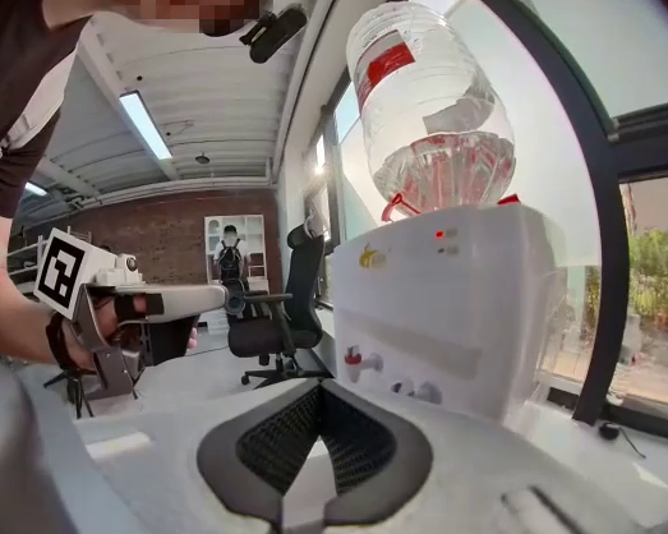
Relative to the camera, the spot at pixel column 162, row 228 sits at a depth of 290 centimetres.
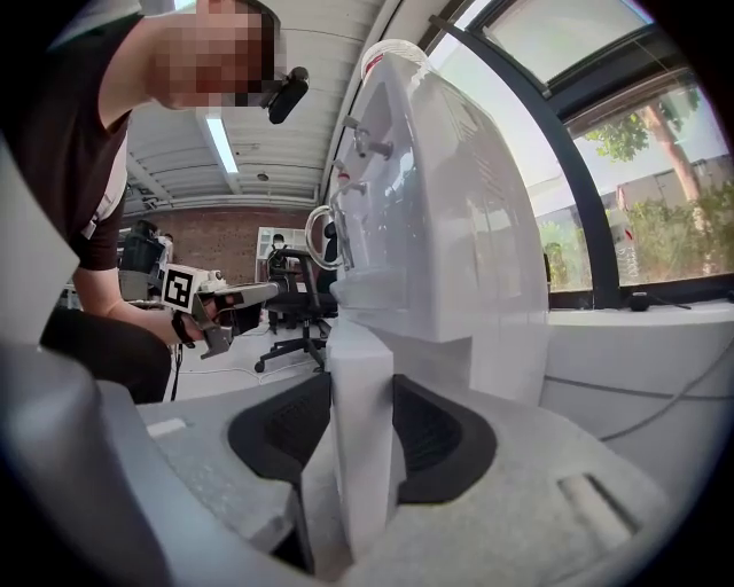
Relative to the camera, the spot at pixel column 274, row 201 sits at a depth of 325 centimetres.
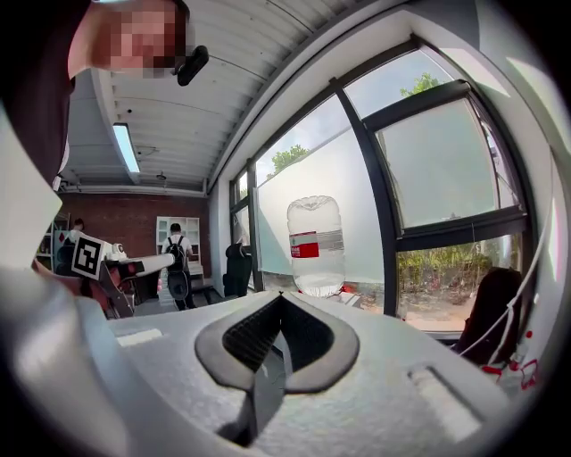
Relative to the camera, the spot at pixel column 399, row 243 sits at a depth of 64 centimetres.
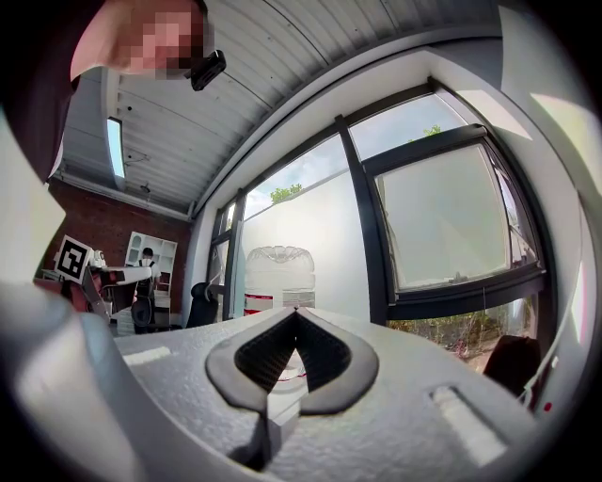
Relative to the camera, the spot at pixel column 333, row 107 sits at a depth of 96 centimetres.
